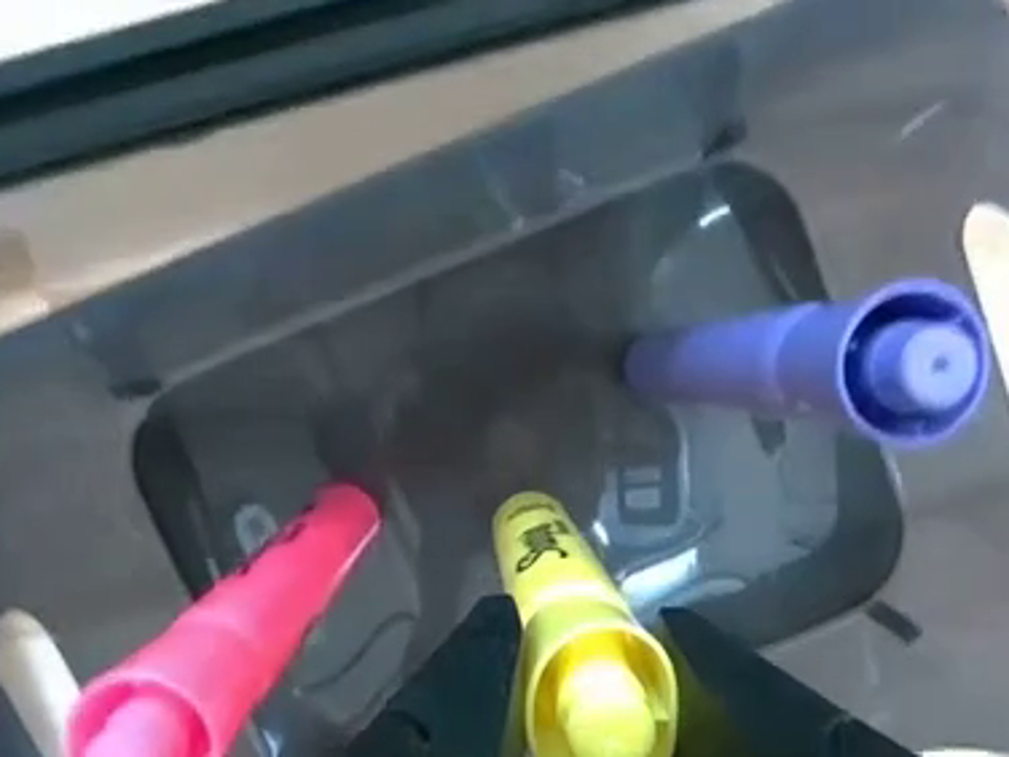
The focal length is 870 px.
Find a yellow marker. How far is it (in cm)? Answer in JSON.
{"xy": [597, 667], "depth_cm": 9.0}
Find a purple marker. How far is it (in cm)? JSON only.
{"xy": [876, 361], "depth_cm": 9.8}
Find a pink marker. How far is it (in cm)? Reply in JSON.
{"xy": [159, 712], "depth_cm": 10.0}
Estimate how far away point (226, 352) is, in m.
0.209
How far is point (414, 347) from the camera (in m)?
0.212
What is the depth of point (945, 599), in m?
0.208
